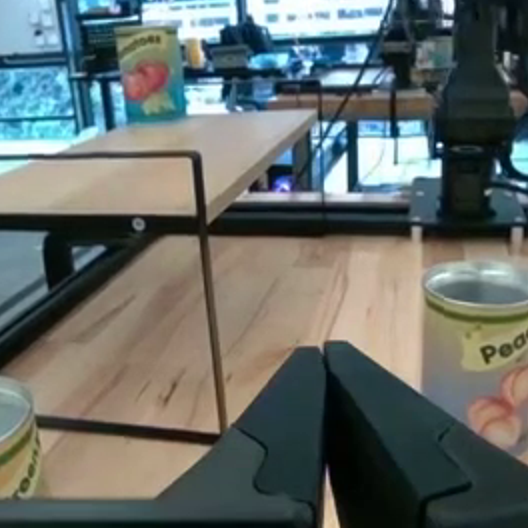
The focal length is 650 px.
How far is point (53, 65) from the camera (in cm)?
460.8
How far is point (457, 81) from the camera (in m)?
0.681
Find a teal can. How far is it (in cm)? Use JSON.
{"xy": [147, 45], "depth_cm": 64.1}
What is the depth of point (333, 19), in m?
4.048
